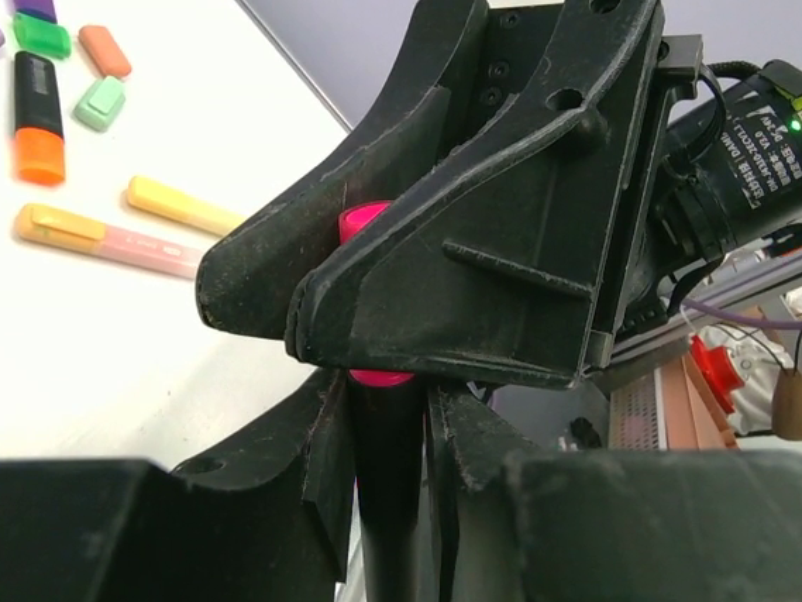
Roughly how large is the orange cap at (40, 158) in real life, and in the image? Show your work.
Actual span ≈ 3.6 cm
Edge pixels: (40, 129), (40, 183)
Span in pixels = 183 − 129 = 54 px
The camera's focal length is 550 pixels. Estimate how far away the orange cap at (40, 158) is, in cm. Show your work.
Depth = focal length × actual span ÷ span in pixels = 550 × 3.6 ÷ 54 = 36.7 cm
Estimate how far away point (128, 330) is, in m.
0.36
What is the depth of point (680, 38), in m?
0.14
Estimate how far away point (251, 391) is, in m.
0.41
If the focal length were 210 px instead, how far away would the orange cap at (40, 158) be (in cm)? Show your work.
Depth = focal length × actual span ÷ span in pixels = 210 × 3.6 ÷ 54 = 14.0 cm
